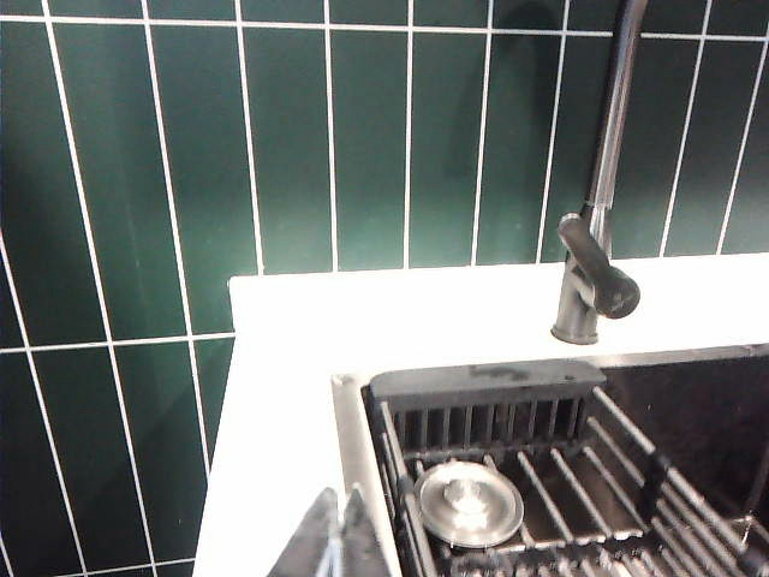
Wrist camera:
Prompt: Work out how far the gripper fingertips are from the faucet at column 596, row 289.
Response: 16.9 inches

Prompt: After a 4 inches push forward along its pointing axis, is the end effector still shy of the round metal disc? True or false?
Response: true

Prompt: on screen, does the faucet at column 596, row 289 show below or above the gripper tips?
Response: above

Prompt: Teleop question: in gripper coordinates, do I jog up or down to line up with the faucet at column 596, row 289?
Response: down

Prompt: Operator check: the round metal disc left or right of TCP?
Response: right

